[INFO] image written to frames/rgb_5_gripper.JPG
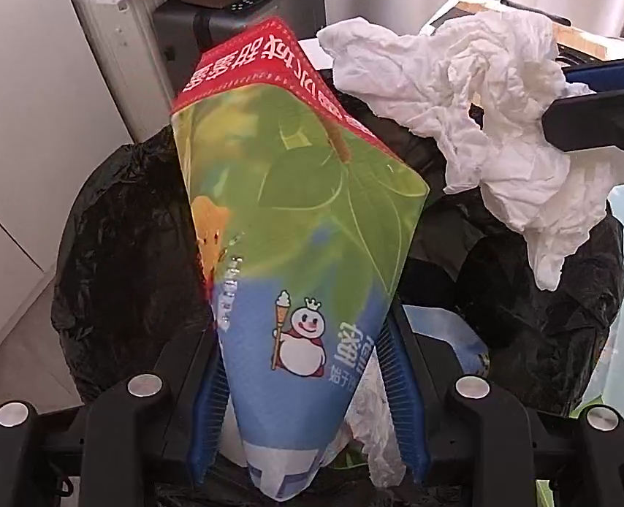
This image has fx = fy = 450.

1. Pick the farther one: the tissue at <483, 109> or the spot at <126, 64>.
The more distant is the spot at <126, 64>.
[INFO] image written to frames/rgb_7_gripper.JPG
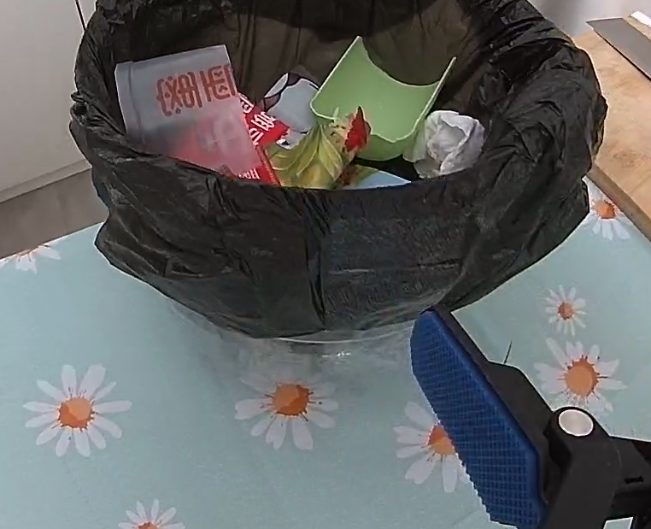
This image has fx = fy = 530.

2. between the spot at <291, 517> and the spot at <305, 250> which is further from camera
The spot at <291, 517> is the farther one.
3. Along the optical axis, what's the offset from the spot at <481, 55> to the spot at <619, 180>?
121 mm more distance.
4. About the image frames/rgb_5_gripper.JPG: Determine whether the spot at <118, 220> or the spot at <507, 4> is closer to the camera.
Looks like the spot at <118, 220>.
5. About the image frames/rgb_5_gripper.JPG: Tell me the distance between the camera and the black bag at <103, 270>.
I'd say 210 mm.
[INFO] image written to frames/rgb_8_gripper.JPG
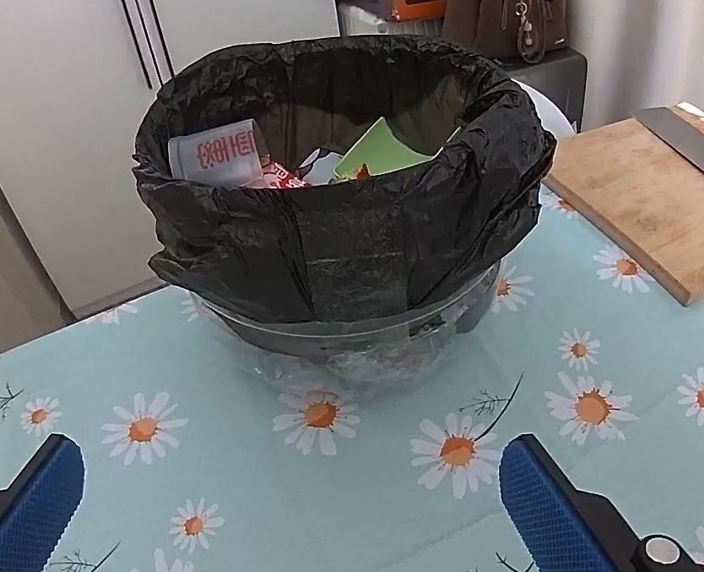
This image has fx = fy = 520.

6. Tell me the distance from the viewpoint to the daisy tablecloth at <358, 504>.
Estimated at 304 mm.
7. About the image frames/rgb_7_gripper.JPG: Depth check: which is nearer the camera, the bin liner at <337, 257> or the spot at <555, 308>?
The bin liner at <337, 257>.
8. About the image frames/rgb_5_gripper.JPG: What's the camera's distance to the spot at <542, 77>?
The camera is 118 mm from the spot at <542, 77>.
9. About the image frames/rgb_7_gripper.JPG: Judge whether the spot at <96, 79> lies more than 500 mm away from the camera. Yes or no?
No.
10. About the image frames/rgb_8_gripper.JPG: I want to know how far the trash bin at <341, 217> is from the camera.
Maybe 228 mm.
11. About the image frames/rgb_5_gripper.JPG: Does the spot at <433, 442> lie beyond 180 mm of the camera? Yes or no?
No.
